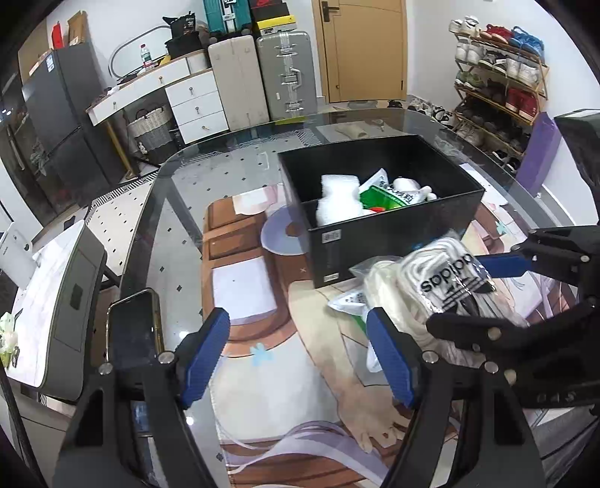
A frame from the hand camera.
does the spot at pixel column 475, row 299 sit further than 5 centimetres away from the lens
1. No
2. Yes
2.

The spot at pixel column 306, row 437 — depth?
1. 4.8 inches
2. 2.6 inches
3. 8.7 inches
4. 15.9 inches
1.

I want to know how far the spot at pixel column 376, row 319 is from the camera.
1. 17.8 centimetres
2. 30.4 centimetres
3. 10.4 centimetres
3.

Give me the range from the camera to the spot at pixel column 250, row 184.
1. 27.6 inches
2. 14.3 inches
2.

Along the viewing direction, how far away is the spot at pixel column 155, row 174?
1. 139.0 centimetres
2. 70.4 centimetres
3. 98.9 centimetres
1.

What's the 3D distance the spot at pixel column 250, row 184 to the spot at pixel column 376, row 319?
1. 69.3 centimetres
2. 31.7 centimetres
2.

